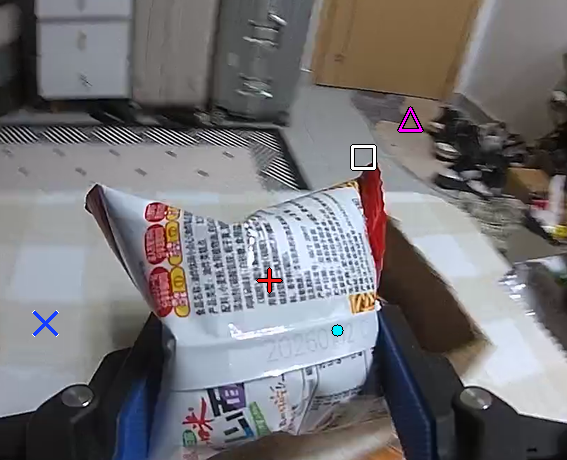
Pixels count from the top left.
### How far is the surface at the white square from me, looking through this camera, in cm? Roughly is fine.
226 cm

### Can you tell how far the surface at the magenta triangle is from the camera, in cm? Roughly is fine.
289 cm

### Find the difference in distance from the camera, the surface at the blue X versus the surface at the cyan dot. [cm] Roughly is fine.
34 cm

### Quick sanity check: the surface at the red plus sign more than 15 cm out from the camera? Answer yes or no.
no

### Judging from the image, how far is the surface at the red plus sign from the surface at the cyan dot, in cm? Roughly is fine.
2 cm

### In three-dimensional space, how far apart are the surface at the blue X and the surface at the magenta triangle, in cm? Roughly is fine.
285 cm

